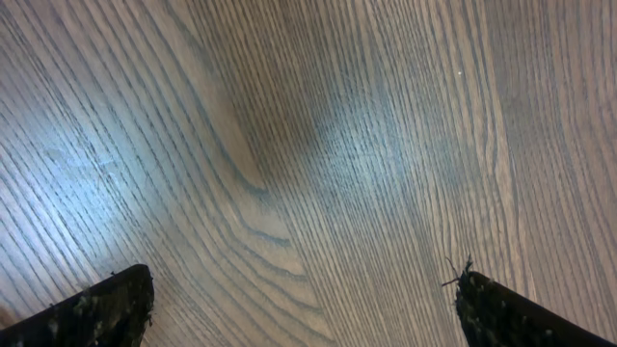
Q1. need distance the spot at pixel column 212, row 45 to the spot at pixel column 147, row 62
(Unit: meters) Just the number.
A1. 0.037

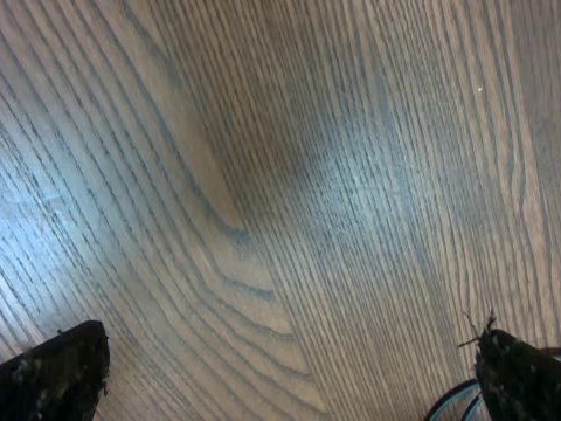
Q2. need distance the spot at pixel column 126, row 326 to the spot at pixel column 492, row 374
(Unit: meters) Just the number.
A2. 0.183

